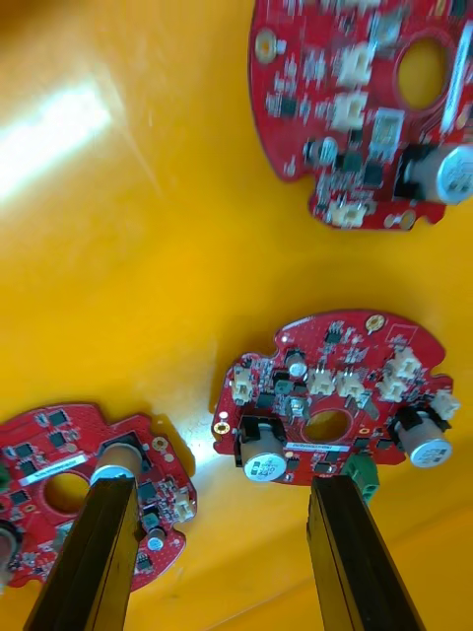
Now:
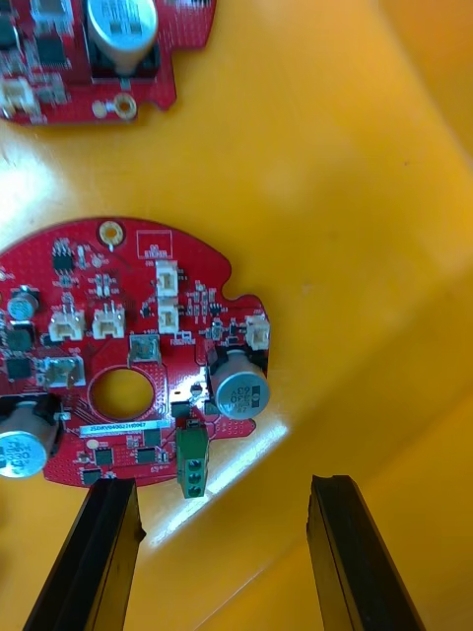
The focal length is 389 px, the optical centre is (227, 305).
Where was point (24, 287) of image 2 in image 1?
[296, 349]
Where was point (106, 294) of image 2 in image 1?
[351, 361]
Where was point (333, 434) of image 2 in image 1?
[453, 470]
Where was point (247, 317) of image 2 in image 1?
[439, 391]
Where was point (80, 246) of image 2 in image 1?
[349, 328]
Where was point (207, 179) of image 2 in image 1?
[436, 275]
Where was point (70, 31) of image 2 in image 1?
[391, 158]
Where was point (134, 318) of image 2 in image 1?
[361, 380]
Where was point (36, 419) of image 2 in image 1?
[276, 440]
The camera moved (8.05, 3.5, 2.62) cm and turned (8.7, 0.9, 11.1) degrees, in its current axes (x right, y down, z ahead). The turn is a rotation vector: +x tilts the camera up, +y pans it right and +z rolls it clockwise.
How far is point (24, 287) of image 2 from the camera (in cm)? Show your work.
In image 1: (296, 349)
Lens distortion: small
With the camera's turn undone = (296, 349) rotated by (-8.7, -0.9, -11.1) degrees = (305, 396)
Parallax in x = 305 - 24 = 281 px
Pixels from centre = 305 - 227 = 78 px
Depth = (focal length × move right - pixels from centre × move ahead) / parallax = (389 × 8.05 - 78 × 2.62) / 281 = (3131.45 - 204.36) / 281 = 2927.09 / 281 = 10.4 cm
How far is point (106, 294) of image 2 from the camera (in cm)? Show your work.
In image 1: (351, 361)
Lens distortion: small
With the camera's turn undone = (351, 361) rotated by (-8.7, -0.9, -11.1) degrees = (362, 397)
Parallax in x = 362 - 106 = 256 px
Pixels from centre = 362 - 227 = 135 px
Depth = (focal length × move right - pixels from centre × move ahead) / parallax = (389 × 8.05 - 135 × 2.62) / 256 = (3131.45 - 353.7) / 256 = 2777.75 / 256 = 10.9 cm
